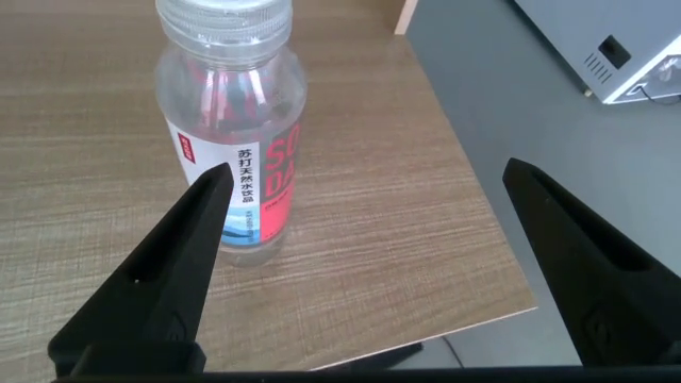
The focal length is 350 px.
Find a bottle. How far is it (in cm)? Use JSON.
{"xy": [230, 138], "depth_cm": 12.3}
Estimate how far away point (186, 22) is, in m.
0.094
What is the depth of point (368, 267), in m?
0.276
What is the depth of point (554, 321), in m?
1.156
